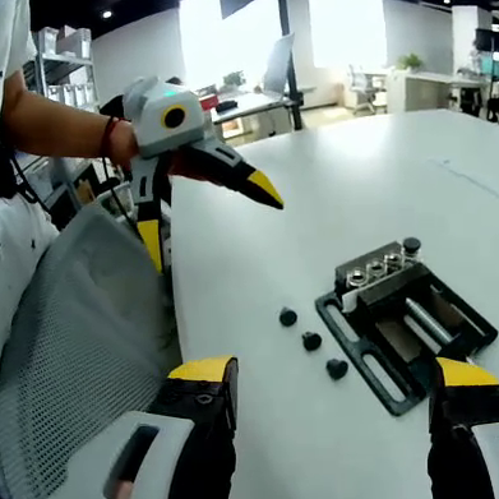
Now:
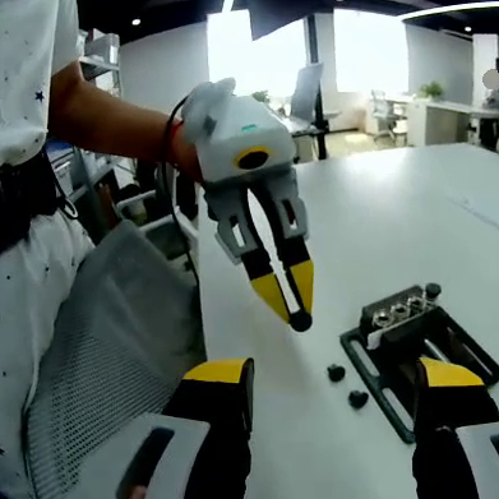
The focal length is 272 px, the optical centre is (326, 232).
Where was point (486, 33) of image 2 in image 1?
[466, 5]
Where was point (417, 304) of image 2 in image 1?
[396, 261]
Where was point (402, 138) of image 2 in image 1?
[382, 110]
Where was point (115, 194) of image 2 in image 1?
[96, 189]
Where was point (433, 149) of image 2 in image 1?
[411, 115]
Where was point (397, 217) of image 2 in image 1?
[374, 179]
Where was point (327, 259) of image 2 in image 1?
[298, 225]
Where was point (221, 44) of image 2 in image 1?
[194, 28]
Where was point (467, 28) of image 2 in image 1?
[446, 0]
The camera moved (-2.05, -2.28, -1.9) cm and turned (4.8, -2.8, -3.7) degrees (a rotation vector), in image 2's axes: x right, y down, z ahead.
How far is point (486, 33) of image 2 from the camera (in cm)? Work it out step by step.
Match in image 1: (466, 5)
Lens distortion: too large to triangulate
Depth ~ 342.1 cm
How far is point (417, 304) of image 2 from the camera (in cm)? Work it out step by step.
Match in image 1: (396, 261)
Lens distortion: too large to triangulate
Depth ~ 28.5 cm
